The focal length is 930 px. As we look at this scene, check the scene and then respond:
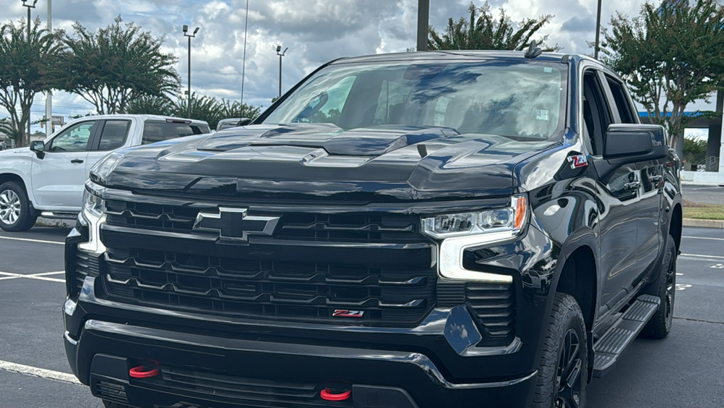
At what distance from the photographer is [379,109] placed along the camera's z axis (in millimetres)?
5025

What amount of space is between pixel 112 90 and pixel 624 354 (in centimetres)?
3685

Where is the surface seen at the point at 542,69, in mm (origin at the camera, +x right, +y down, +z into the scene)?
(987, -735, 5041)

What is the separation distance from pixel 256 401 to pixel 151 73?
38.5 metres

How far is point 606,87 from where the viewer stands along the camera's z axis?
5719 mm

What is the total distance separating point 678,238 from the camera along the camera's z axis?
7624 mm

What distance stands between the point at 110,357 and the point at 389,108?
2.07 metres

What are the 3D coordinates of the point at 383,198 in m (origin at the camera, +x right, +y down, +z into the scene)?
(0.08, -0.02, 3.33)

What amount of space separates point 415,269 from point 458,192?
328 millimetres

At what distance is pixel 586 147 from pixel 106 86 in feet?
125

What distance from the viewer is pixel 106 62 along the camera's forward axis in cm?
3956

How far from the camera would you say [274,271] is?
342cm

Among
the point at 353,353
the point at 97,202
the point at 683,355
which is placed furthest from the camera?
the point at 683,355

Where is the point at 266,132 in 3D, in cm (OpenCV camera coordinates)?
(-46, -35, 455)

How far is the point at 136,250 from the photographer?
3.74 m

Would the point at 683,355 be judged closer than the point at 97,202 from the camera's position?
No

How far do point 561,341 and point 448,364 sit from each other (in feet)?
2.09

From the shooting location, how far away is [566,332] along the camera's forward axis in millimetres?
3767

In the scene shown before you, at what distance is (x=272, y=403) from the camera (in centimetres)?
336

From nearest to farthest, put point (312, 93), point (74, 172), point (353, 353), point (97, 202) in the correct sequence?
point (353, 353) → point (97, 202) → point (312, 93) → point (74, 172)

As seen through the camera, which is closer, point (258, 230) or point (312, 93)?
point (258, 230)

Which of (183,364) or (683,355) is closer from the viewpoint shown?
(183,364)

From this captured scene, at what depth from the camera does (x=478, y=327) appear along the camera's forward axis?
10.8 ft
